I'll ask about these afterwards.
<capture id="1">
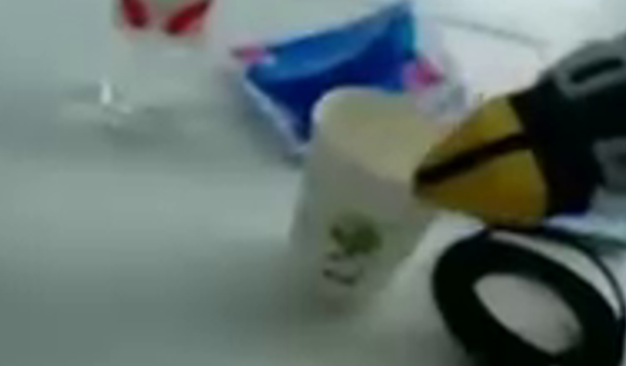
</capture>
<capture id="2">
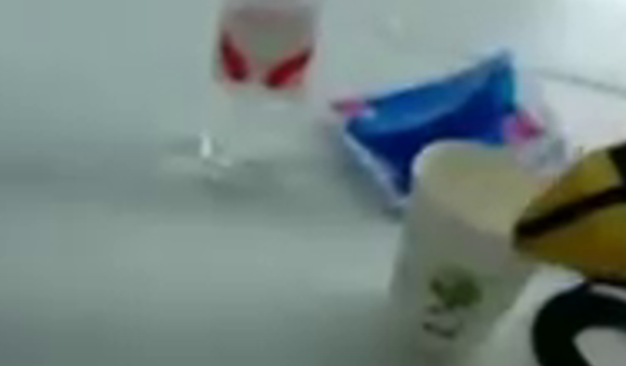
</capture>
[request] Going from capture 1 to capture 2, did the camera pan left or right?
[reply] Left
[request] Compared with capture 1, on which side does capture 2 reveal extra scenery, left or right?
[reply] Left
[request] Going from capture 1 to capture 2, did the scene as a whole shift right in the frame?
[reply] Yes
